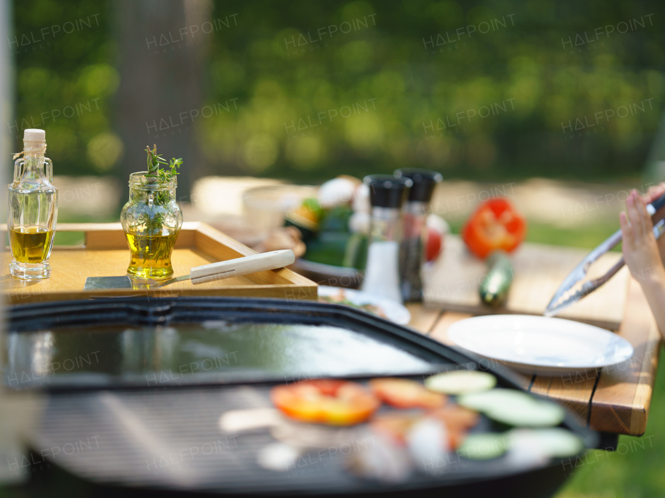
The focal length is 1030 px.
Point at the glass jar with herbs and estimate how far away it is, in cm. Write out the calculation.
Position in the image: (153, 217)
Edges: (148, 277), (156, 147)
Span in pixels = √((156 - 148)² + (277 - 147)²) = 130 px
Actual span ≈ 16.0 cm
Depth = focal length · actual span / span in pixels = 1030 · 16.0 / 130 = 126.8 cm
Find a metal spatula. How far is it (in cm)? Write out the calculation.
Position in the image: (201, 272)
Edges: (83, 289), (294, 258)
Span in pixels = √((294 - 83)² + (289 - 258)²) = 213 px
Actual span ≈ 25.7 cm
Depth = focal length · actual span / span in pixels = 1030 · 25.7 / 213 = 124.3 cm
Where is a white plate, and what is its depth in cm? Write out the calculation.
Position in the image: (540, 342)
Edges: (447, 332), (631, 353)
Span in pixels = √((631 - 447)² + (353 - 332)²) = 185 px
Actual span ≈ 23.2 cm
Depth = focal length · actual span / span in pixels = 1030 · 23.2 / 185 = 129.2 cm
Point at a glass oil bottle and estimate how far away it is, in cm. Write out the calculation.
Position in the image: (31, 209)
Edges: (30, 278), (35, 129)
Span in pixels = √((35 - 30)² + (278 - 129)²) = 149 px
Actual span ≈ 17.9 cm
Depth = focal length · actual span / span in pixels = 1030 · 17.9 / 149 = 123.7 cm
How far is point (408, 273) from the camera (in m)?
1.585
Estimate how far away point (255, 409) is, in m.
0.919
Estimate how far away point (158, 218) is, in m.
1.248
